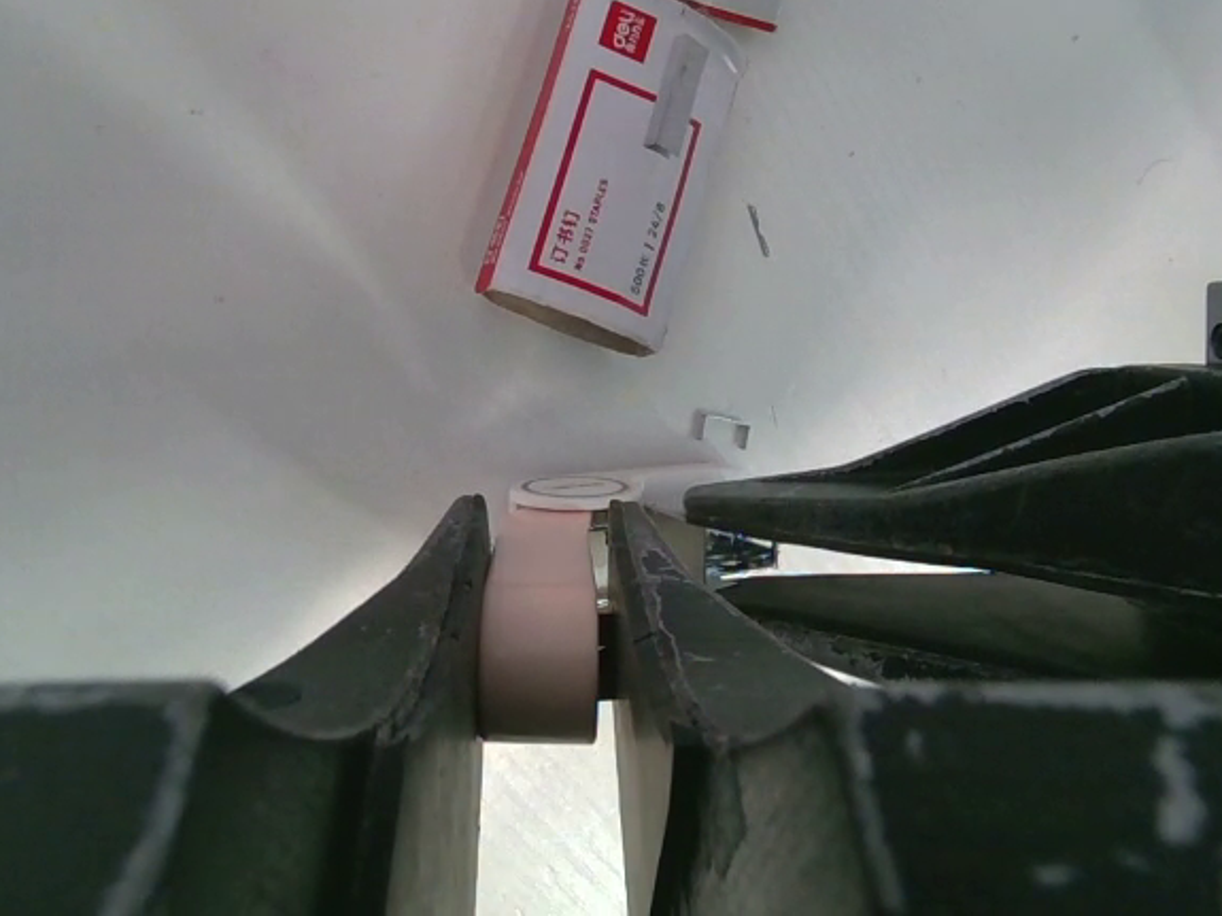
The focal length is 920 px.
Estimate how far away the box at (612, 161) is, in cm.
18.9
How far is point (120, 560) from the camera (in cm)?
15.6
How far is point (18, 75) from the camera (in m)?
0.15
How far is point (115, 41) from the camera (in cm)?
15.3
